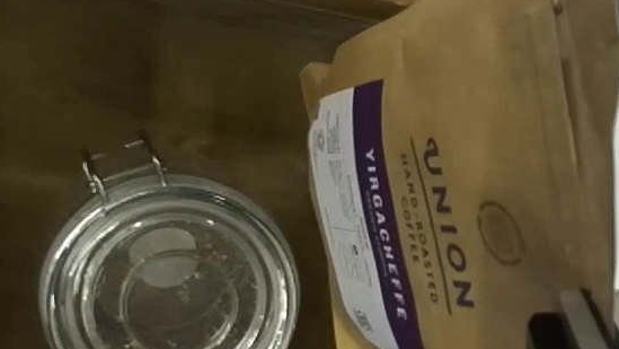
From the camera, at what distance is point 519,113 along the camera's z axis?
0.164 m

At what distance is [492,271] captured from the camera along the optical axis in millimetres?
184

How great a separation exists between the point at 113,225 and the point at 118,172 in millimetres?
22

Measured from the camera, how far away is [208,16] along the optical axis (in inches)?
15.58

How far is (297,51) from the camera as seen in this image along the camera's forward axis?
1.335ft

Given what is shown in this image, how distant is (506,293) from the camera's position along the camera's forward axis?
0.180 metres

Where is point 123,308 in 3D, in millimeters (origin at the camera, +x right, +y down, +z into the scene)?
(-68, 51, 299)

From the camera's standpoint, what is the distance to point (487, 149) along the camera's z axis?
0.578 ft

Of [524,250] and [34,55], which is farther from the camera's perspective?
[34,55]

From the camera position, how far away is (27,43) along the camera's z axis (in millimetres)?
382

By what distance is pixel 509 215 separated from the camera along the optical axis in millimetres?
173

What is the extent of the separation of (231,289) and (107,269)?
0.148ft

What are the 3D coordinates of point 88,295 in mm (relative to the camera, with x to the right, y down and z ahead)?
(-79, 45, 299)

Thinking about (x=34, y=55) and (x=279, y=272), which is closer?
(x=279, y=272)

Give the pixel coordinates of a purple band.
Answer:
[388, 232]

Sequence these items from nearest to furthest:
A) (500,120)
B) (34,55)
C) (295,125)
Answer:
(500,120) → (34,55) → (295,125)

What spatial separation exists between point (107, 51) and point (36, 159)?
60 millimetres
